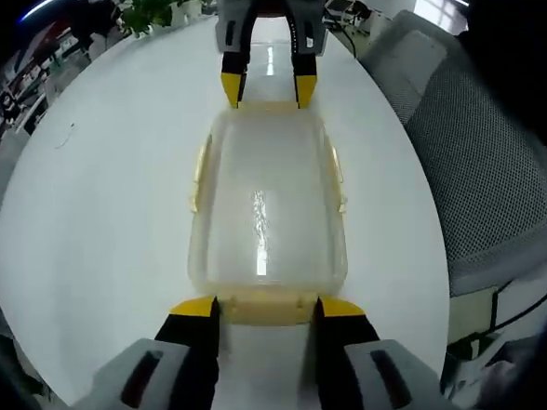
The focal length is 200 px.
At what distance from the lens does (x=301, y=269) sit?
0.426 ft

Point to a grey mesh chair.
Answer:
[486,168]

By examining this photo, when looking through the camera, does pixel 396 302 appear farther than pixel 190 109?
No

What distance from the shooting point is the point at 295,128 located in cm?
18.6

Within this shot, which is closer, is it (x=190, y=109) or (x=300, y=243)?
(x=300, y=243)

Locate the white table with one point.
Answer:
(104, 215)

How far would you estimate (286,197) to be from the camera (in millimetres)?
153

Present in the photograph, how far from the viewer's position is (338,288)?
0.124 metres

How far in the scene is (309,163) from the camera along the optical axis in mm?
168

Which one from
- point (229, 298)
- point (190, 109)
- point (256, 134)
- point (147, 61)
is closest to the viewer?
point (229, 298)

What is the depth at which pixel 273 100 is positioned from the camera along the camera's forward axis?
207 mm

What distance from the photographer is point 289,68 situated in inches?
9.77

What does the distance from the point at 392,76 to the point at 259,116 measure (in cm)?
27.1

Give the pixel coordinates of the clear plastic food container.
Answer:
(265,215)

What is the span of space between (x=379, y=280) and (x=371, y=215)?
5.4cm

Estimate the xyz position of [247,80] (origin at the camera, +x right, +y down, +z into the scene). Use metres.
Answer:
(-0.036, -0.171, 0.230)

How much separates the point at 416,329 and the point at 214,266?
0.565 feet

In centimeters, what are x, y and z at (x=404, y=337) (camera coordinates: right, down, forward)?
(10.4, 10.6, 10.3)

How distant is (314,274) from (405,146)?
18.1cm

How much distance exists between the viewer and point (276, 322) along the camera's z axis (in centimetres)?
10.9
